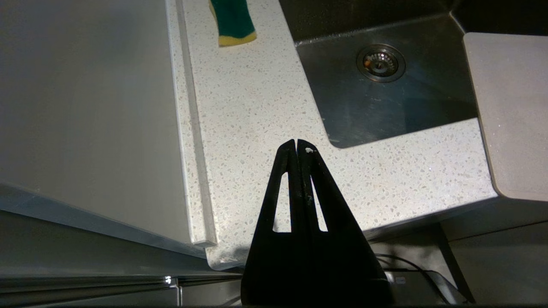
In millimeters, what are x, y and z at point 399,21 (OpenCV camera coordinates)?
(320, -348, 699)

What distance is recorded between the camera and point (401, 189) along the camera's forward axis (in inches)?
12.78

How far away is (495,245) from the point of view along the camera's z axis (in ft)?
2.343

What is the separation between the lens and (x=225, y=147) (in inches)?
13.83

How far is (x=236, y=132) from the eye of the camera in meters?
0.359

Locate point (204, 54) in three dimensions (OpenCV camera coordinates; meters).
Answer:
(-0.099, -0.152, 0.404)

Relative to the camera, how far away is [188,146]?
1.095 feet

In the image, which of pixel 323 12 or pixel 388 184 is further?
pixel 323 12

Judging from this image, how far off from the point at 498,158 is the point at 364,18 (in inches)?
19.50

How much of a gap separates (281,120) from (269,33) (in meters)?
0.148

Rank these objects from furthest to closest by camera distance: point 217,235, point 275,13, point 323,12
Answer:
point 323,12
point 275,13
point 217,235

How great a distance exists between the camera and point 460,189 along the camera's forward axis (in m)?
0.320

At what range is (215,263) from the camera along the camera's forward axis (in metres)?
0.294

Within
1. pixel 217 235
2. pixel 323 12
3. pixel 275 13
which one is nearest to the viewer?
pixel 217 235

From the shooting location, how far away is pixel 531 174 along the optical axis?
315 millimetres

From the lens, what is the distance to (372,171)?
1.096 feet

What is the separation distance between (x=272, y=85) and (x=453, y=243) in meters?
0.876

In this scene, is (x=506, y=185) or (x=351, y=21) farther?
(x=351, y=21)

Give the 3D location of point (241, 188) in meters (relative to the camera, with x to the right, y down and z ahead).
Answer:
(-0.037, 0.036, 0.329)

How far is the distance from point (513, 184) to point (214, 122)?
1.188 ft

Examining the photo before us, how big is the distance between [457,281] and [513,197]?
76.8 cm

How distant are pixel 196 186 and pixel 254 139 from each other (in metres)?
0.092

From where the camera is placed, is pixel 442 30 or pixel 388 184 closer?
pixel 388 184
